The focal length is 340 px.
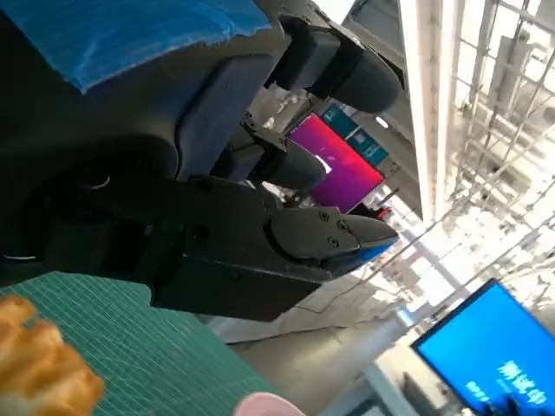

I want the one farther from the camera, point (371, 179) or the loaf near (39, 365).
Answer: Point (371, 179).
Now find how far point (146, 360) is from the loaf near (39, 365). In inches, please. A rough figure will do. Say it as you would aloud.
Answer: Six inches.
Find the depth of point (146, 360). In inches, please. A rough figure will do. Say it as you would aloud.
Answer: Fifteen inches.
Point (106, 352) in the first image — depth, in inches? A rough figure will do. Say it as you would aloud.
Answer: Thirteen inches.
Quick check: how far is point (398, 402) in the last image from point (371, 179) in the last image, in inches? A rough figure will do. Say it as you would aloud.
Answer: Thirty-five inches.
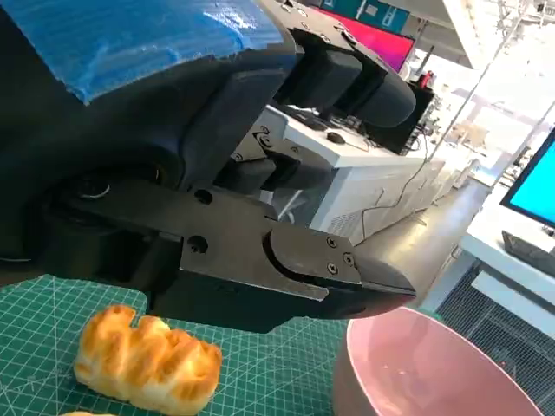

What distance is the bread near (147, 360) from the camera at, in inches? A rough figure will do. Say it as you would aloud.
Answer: Ten inches.
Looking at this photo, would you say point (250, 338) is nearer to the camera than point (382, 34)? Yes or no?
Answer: Yes.
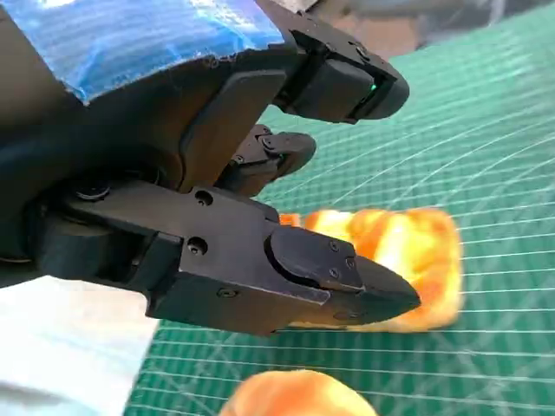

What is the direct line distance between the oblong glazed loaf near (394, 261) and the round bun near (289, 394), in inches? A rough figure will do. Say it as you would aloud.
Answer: Three inches.
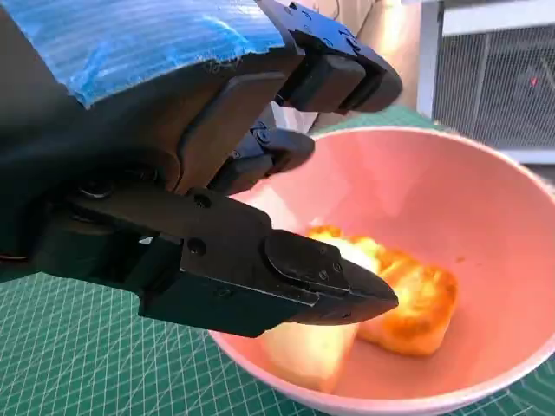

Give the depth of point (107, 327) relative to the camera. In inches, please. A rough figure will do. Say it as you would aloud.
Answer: Eleven inches.
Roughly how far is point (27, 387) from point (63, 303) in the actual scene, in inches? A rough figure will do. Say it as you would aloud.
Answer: Three inches.
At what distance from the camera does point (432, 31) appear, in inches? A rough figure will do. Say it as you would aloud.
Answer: Thirty-seven inches.
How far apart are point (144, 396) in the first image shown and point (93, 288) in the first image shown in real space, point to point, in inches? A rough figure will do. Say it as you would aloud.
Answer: Five inches.
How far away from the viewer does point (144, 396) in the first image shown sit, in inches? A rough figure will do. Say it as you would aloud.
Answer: Thirteen inches.
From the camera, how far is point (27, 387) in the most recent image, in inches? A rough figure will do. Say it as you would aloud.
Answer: Ten inches.
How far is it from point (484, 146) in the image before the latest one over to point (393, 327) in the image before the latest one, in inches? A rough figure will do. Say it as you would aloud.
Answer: Five inches.
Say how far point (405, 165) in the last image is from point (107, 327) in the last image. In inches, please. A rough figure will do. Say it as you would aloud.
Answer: Eleven inches.
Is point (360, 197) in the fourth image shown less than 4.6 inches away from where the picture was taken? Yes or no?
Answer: No.
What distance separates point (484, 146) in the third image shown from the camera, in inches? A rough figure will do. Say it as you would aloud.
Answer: Eight inches.
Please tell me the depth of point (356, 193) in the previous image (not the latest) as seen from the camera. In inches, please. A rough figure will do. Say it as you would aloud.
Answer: Nine inches.
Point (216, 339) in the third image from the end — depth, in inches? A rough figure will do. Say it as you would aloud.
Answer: Thirteen inches.
